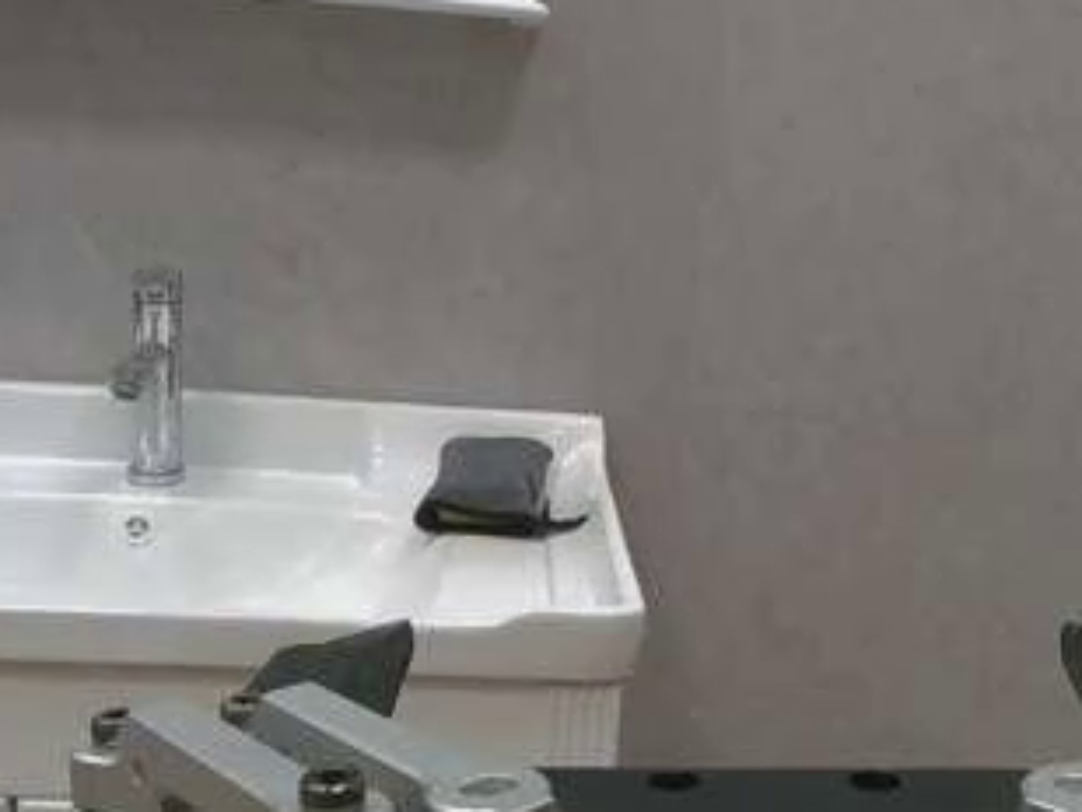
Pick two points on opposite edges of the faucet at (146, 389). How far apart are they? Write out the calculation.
Actual span ≈ 19.7 cm
Edge pixels: (144, 271), (148, 484)
Apparent span = √((148 − 144)² + (484 − 271)²) = 213 px
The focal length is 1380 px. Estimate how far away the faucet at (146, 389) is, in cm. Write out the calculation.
Distance from the camera = focal length × actual span / apparent span = 1380 × 19.7 / 213 = 127.6 cm
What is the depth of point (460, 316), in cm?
133.7
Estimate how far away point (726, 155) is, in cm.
135.0
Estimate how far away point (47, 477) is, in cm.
123.4
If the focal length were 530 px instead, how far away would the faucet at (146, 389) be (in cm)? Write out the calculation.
Distance from the camera = focal length × actual span / apparent span = 530 × 19.7 / 213 = 49.0 cm
